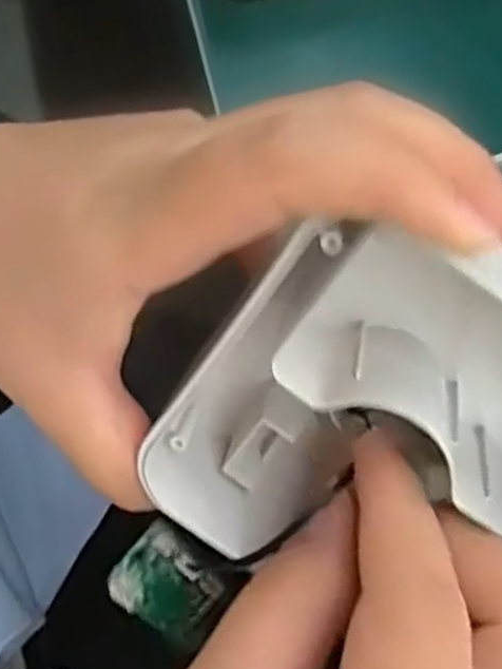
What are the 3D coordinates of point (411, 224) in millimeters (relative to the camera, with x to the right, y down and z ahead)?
(32, -22, 156)

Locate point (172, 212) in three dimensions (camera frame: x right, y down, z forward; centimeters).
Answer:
(-1.7, -2.6, 16.3)

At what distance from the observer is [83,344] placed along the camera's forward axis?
0.626ft

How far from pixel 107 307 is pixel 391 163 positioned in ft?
0.245

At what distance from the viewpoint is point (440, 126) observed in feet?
0.594

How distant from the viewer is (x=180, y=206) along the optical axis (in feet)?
0.531

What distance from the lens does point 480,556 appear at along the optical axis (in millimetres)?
186

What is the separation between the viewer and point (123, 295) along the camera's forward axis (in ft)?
0.593

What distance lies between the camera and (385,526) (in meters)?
0.183

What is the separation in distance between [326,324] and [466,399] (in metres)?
0.041

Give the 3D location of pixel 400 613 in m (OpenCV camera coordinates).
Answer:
(0.029, 0.054, 0.170)

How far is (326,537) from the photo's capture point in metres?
0.198

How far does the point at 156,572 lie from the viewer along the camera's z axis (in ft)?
0.776

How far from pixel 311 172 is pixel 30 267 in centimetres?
7.5

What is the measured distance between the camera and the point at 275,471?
227 mm
